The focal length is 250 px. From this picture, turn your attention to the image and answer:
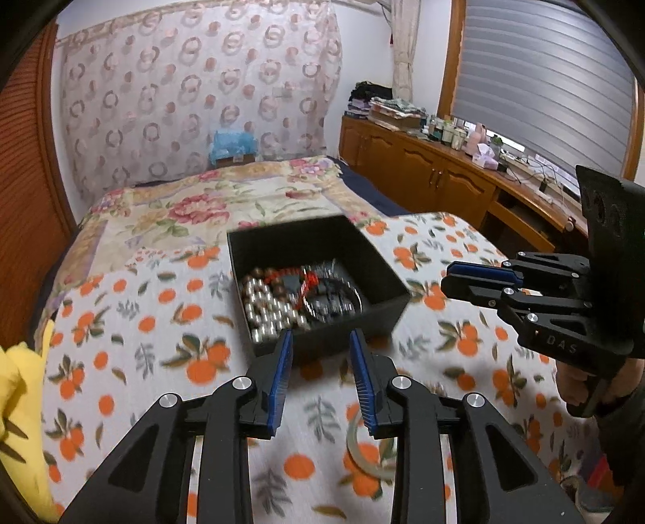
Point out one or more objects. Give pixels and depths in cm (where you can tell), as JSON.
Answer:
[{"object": "floral quilt", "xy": [226, 201], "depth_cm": 96.6}, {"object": "orange-print cloth", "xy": [141, 334], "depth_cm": 19.0}, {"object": "pale bangle", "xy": [353, 449]}, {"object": "yellow cloth", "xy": [20, 403]}, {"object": "dark metal bracelet", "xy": [334, 302]}, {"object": "wooden cabinet", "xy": [435, 169], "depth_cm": 129.4}]

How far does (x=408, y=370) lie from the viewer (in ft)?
0.652

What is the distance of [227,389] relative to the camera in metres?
0.073

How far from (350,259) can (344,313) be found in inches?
2.65

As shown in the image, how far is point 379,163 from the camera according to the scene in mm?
1723

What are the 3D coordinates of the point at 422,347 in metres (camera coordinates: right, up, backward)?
(0.096, -0.070, -0.217)

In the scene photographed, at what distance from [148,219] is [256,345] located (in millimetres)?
1013

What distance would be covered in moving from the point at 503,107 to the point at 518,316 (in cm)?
185.1

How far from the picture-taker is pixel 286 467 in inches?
5.23

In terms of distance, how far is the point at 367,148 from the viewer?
1.795 meters

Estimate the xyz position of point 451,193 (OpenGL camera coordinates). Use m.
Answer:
(0.747, 0.469, -1.242)

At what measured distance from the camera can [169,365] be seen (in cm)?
17.5

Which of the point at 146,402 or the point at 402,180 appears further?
the point at 402,180

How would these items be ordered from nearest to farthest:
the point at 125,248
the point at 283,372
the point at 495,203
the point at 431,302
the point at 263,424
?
1. the point at 263,424
2. the point at 283,372
3. the point at 431,302
4. the point at 125,248
5. the point at 495,203

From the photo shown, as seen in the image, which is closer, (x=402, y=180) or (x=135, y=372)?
(x=135, y=372)

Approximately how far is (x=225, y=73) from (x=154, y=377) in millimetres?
2009

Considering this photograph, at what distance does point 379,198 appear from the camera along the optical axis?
1110 mm

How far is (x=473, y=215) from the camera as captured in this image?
3.777 feet
